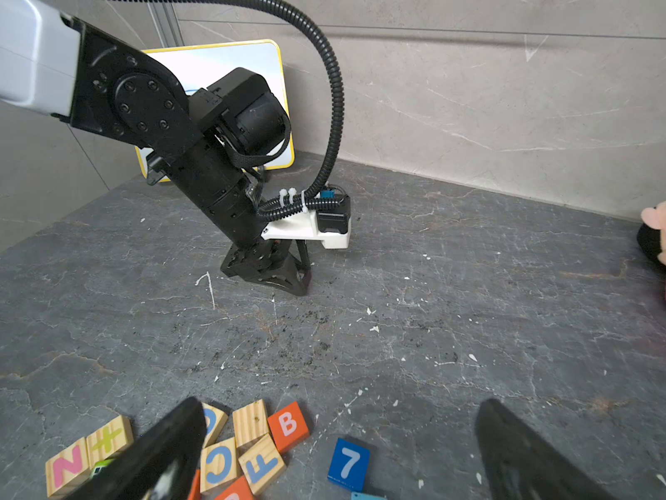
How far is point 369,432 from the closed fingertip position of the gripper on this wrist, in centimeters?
20.4

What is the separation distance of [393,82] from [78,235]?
0.615 metres

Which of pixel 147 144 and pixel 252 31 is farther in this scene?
pixel 252 31

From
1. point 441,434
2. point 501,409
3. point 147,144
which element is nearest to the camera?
point 501,409

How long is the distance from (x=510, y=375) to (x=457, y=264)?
152 mm

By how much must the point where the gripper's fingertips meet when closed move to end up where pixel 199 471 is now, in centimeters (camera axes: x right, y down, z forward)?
(-11.8, 12.4, 14.7)

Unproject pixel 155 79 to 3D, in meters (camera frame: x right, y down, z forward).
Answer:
(-0.128, -0.115, 0.209)

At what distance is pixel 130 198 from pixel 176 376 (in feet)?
1.339

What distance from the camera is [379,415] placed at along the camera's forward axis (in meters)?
0.273

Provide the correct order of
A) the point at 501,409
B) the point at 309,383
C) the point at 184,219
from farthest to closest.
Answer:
the point at 184,219 → the point at 309,383 → the point at 501,409

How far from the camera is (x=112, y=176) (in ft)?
2.139

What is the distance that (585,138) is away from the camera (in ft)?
1.439

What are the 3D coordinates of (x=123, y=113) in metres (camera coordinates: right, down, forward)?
(-0.148, -0.090, 0.205)

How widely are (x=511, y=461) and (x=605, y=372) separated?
0.326 metres

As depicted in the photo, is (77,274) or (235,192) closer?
(235,192)

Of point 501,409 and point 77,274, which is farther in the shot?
point 77,274

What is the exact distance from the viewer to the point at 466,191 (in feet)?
1.708

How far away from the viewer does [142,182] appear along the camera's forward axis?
0.608 meters

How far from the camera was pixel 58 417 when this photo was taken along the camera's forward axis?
0.965 feet

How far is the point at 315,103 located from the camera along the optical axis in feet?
2.033

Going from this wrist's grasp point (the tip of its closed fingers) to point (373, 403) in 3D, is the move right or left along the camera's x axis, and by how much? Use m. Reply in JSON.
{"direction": "right", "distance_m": 0.036}

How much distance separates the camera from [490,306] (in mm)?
348

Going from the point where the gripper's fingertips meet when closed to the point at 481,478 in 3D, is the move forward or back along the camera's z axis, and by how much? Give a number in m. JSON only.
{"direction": "forward", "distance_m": 0.139}

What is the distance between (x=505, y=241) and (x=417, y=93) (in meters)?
0.299

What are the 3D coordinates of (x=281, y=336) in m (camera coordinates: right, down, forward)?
(-0.061, 0.096, 0.339)

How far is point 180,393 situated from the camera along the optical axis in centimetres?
30.1

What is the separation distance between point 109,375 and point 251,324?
155 millimetres
